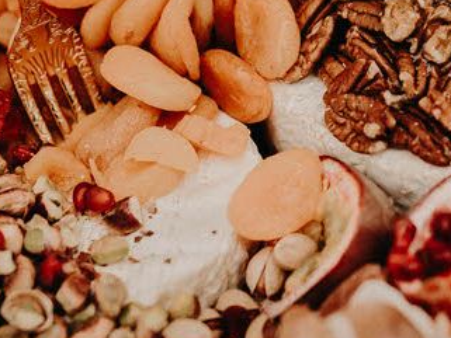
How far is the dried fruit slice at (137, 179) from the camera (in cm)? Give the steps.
Opposite edges: (100, 177), (181, 183)
Real size ≈ 2.7 cm
Size in pixels = √((181 − 100)² + (183 − 177)²) = 81 px
Focal length ≈ 1300 px
Distance = focal length × real size ÷ size in pixels = 1300 × 2.7 ÷ 81 = 43.3 cm
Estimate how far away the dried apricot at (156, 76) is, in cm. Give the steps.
Opposite edges: (104, 54), (194, 106)
Real size ≈ 3.5 cm
Size in pixels = √((194 − 104)² + (106 − 54)²) = 104 px
Distance = focal length × real size ÷ size in pixels = 1300 × 3.5 ÷ 104 = 43.8 cm
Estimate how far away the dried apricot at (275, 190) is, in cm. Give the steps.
Opposite edges: (231, 197), (321, 196)
Real size ≈ 2.9 cm
Size in pixels = √((321 − 231)² + (197 − 196)²) = 90 px
Distance = focal length × real size ÷ size in pixels = 1300 × 2.9 ÷ 90 = 41.9 cm
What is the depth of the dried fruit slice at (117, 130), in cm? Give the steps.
Opposite edges: (86, 166), (152, 107)
Real size ≈ 3.0 cm
Size in pixels = √((152 − 86)² + (166 − 107)²) = 89 px
Distance = focal length × real size ÷ size in pixels = 1300 × 3.0 ÷ 89 = 43.8 cm
